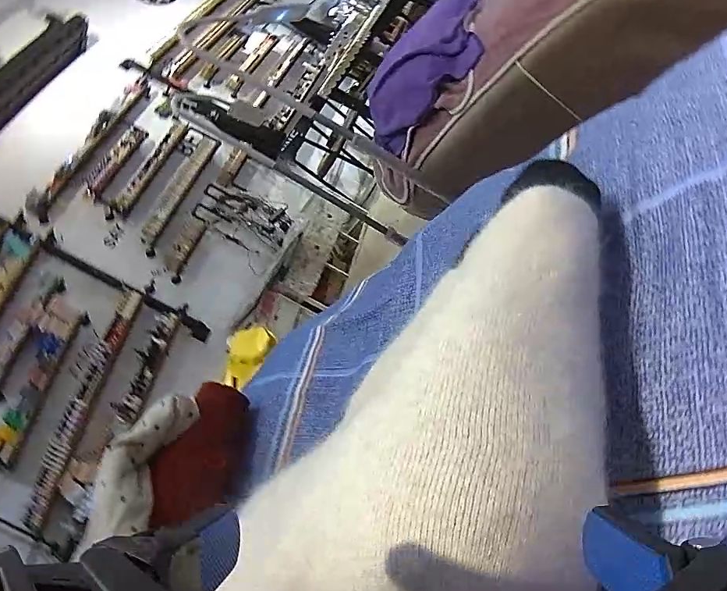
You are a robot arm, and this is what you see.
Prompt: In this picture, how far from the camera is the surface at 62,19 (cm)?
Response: About 337.7 centimetres

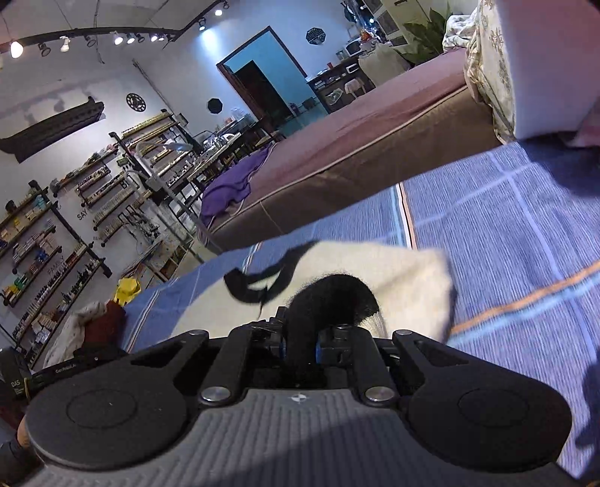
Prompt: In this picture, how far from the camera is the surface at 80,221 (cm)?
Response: About 236.4 centimetres

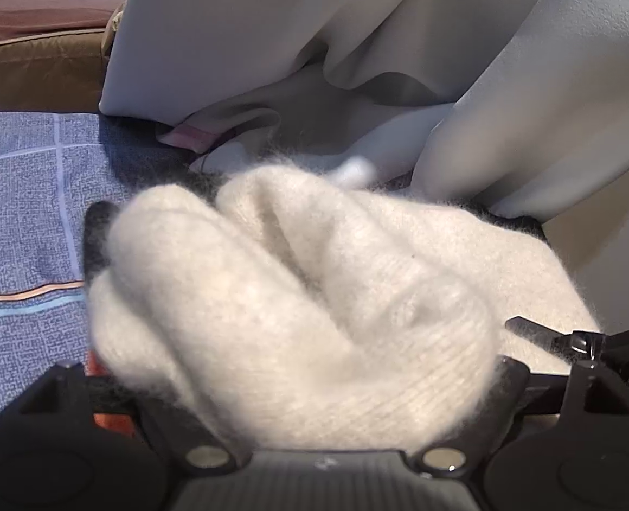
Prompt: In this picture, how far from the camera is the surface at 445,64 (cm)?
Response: About 32.4 centimetres

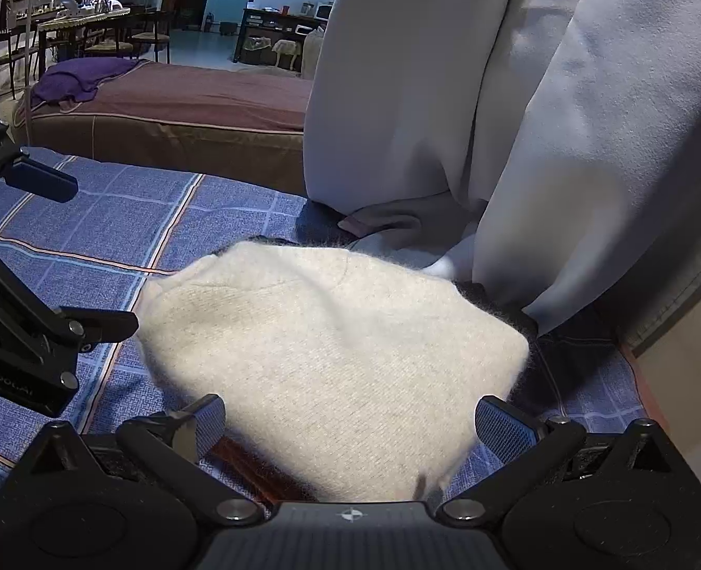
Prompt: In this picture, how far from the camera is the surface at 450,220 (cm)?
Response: About 40.9 centimetres

